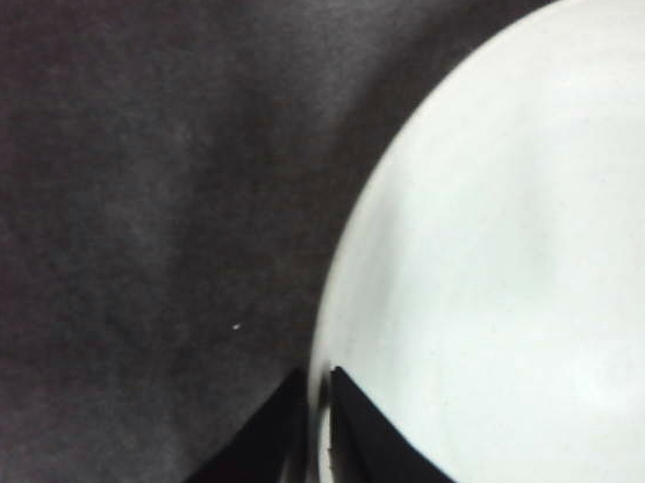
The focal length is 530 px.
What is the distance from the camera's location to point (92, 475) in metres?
0.13

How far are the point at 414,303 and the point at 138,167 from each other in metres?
0.08

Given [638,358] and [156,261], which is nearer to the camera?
[156,261]

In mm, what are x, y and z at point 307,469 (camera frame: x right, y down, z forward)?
(-3, 51, 117)

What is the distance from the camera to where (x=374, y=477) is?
76mm

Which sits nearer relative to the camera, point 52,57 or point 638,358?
point 52,57

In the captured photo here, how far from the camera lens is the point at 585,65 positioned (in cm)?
14.6

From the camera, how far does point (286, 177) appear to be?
139 mm

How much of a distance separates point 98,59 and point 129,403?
85mm

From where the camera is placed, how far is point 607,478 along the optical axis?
0.15 meters

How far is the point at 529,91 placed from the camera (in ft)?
0.47

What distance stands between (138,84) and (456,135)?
0.08 meters

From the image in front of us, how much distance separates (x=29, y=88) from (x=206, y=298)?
65 millimetres

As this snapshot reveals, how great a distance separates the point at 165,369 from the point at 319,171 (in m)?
0.07

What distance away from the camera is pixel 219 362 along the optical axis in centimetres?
13.7

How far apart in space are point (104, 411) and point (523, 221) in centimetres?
12.2

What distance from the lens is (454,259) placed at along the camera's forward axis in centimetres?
14.5

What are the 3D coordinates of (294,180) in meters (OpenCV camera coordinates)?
(-0.007, -0.016, 0.140)

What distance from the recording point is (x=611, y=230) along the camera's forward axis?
152 mm

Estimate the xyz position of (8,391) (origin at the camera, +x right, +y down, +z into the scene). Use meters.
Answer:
(-0.076, 0.036, 0.127)

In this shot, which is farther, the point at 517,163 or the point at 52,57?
the point at 517,163
